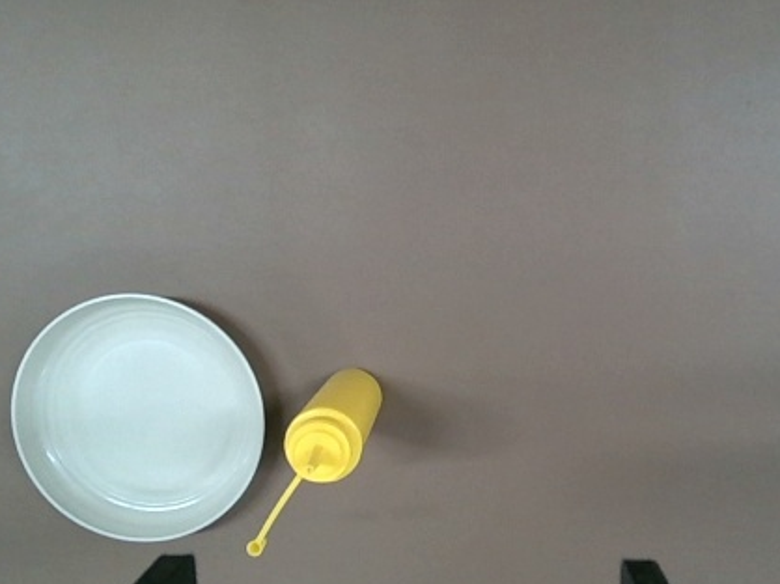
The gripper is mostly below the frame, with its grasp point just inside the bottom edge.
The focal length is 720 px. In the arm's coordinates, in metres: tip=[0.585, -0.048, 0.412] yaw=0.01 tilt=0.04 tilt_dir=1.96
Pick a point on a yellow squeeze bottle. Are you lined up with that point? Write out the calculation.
Yellow squeeze bottle: pixel (331, 430)
Spot straight below the gripper: (451, 346)
Offset right in the image ≈ -0.070 m
Offset up in the image ≈ -0.031 m
Image right, in the arm's axes = (cos(yaw), sin(yaw)) = (cos(0.01), sin(0.01)) = (1.000, 0.010)
Image up, in the arm's axes = (-sin(yaw), cos(yaw)) = (-0.010, 1.000)
Move = offset right × image right + offset up × image up = -0.070 × (1.000, 0.010) + (-0.031) × (-0.010, 1.000) = (-0.070, -0.032) m
New position = tip + move = (0.585, -0.048) + (-0.070, -0.032) = (0.515, -0.080) m
Length of the move = √((-0.070)² + (-0.032)²) = 0.077 m
Lined up (within 0.02 m)? 0.077 ≥ 0.02, so no
